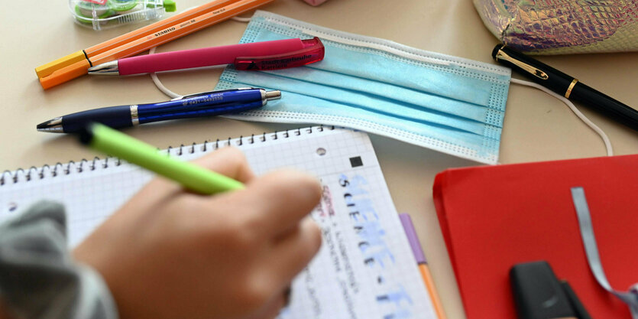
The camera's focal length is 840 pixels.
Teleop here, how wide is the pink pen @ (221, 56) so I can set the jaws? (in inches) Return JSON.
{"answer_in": 0.4}
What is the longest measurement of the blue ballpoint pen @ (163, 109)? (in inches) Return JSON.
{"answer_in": 5.6}
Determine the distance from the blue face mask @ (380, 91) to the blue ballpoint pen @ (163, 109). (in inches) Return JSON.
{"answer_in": 5.1}
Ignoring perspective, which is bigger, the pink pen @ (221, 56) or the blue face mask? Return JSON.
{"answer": "blue face mask"}
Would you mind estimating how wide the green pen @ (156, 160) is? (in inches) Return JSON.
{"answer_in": 0.3}
